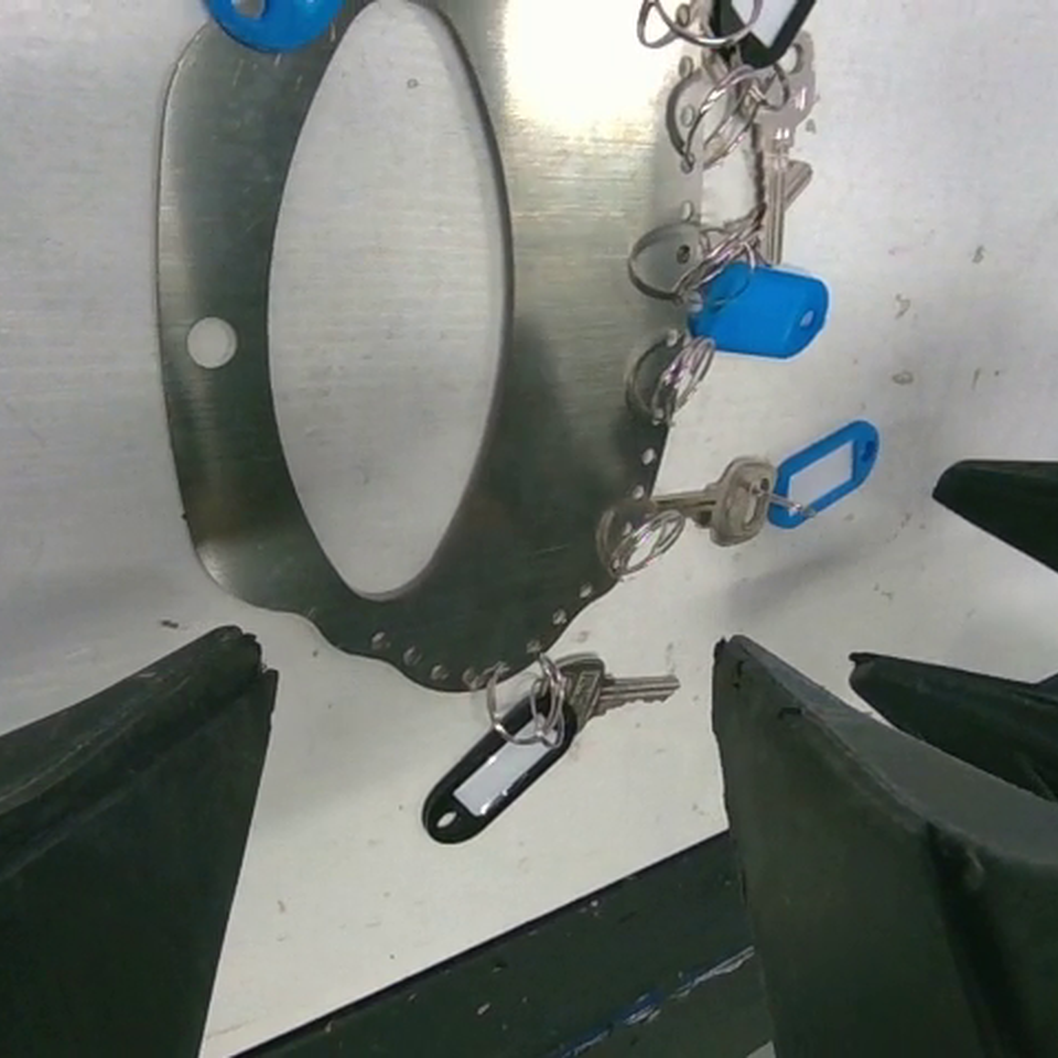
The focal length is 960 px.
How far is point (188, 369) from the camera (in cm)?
16.5
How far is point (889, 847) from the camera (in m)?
0.076
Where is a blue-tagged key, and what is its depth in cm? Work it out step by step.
Pixel: (759, 314)
Edge pixels: (752, 356), (768, 267)
Span in pixels = sqrt((768 - 752)**2 + (356 - 267)**2) = 90 px
Real span ~ 2.2 cm
Depth = focal length * real span / span in pixels = 960 * 2.2 / 90 = 23.5 cm
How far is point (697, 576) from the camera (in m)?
0.269
